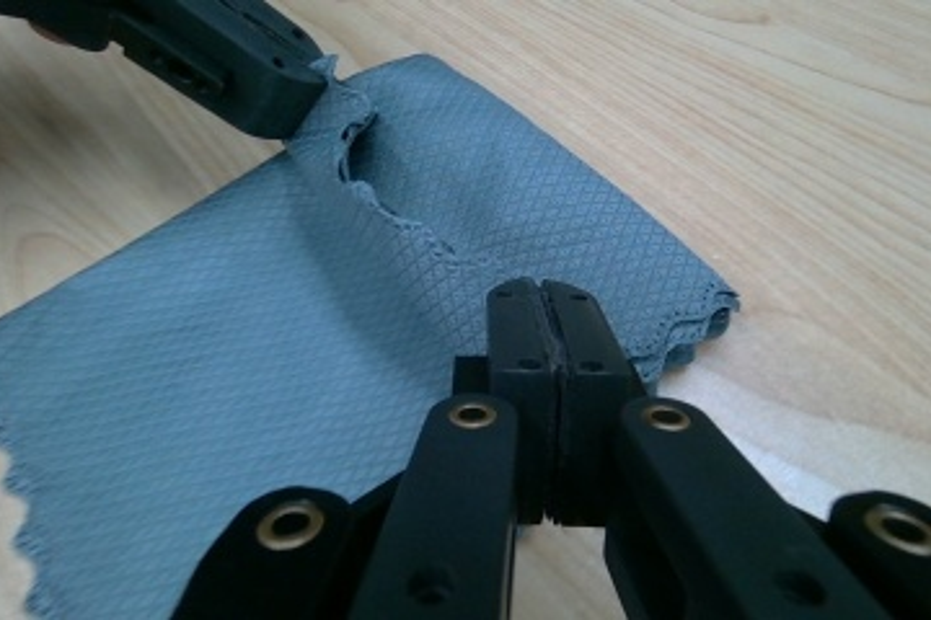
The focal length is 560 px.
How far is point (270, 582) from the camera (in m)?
0.049
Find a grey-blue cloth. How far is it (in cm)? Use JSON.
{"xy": [223, 370], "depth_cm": 12.1}
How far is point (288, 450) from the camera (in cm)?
10.7
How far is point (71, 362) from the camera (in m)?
0.136
